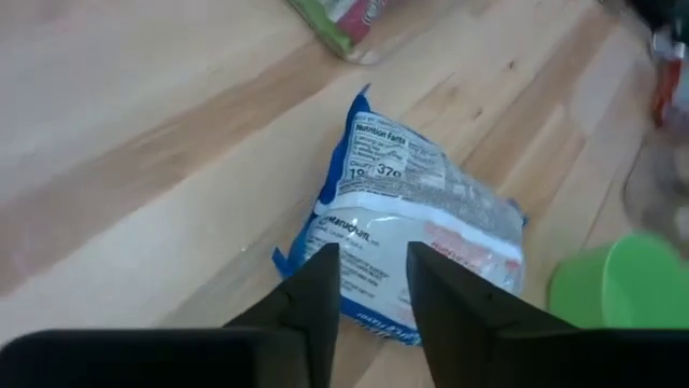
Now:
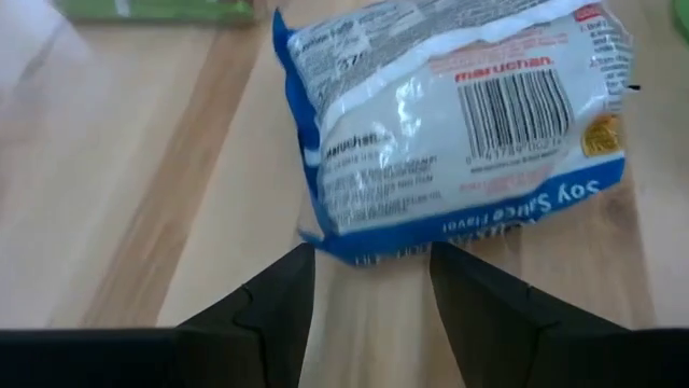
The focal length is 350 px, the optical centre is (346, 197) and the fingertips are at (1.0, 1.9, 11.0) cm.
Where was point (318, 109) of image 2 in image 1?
[344, 180]
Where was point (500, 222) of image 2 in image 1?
[388, 332]
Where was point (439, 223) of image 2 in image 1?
[359, 311]
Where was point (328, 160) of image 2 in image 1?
[329, 222]
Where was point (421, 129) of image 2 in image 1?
[393, 255]
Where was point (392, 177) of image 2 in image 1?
[358, 267]
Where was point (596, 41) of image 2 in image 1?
[506, 280]
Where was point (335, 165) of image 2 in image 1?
[331, 230]
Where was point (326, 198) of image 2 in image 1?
[310, 245]
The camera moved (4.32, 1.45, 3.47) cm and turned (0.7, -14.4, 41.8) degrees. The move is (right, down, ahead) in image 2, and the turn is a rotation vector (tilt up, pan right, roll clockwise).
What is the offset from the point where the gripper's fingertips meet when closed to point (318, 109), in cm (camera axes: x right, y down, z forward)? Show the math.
In image 1: (344, 180)
Lens distortion: small
Without the rotation = (344, 180) rotated by (-0.7, 14.4, -41.8) degrees = (416, 158)
Shift in x = 416 - 318 = 98 px
Pixels from centre = 416 - 346 = 70 px
Depth = (focal length * move right - pixels from centre * move ahead) / shift = (350 * 4.32 - 70 * 3.47) / 98 = (1512 - 242.9) / 98 = 1269.1 / 98 = 12.9 cm
Right of the camera = (x - centre x) * depth / focal length = (318 - 346) * 12.9 / 350 = -1.0 cm
Down from the camera = (y - centre y) * depth / focal length = (109 - 197) * 12.9 / 350 = -3.2 cm
Offset = (right, down, depth) - fingertips = (-1.0, -3.2, 12.9) - (1.0, 1.9, 11.0) = (-2.0, -5.1, 1.9) cm
Would the fingertips close on that exact spot? no
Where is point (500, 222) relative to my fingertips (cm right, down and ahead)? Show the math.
In image 1: (388, 332)
Lens distortion: small
Without the rotation = (388, 332) rotated by (-0.7, 14.4, -41.8) degrees = (567, 248)
Shift in x = 567 - 500 = 67 px
Pixels from centre = 567 - 346 = 221 px
Depth = (focal length * move right - pixels from centre * move ahead) / shift = (350 * 4.32 - 221 * 3.47) / 67 = (1512 - 766.87) / 67 = 745.13 / 67 = 11.1 cm
Right of the camera = (x - centre x) * depth / focal length = (500 - 346) * 11.1 / 350 = 4.9 cm
Down from the camera = (y - centre y) * depth / focal length = (222 - 197) * 11.1 / 350 = 0.8 cm
Offset = (right, down, depth) - fingertips = (4.9, 0.8, 11.1) - (1.0, 1.9, 11.0) = (3.9, -1.1, 0.1) cm
Would the fingertips close on that exact spot? maybe
